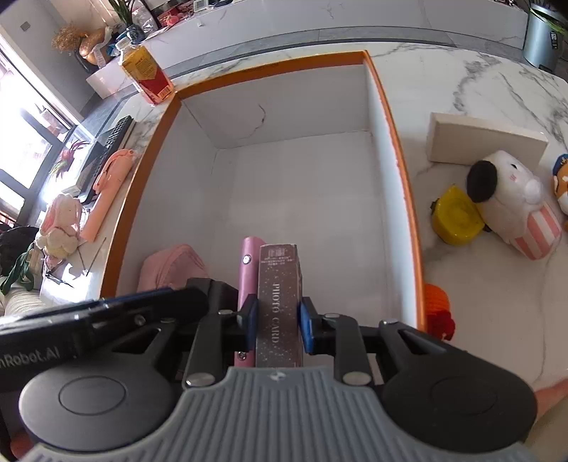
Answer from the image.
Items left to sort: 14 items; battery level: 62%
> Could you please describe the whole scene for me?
A black gripper reaches into a large white box with an orange rim, with a dark, speckled rectangular object between its fingers. The box rests on a white marble-patterned surface, and a few other items are inside it. Plush toys and various small objects are scattered around it.
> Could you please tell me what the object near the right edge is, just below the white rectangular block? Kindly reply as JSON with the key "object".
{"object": "white plush toy with a dark ear and a pink-striped part"}
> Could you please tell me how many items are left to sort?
There are 14 items left to sort.
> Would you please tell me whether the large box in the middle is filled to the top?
No, most of the box is empty.
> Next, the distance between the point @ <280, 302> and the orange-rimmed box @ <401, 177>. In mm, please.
102 mm.
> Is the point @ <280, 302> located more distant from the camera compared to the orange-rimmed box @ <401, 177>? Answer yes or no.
No.
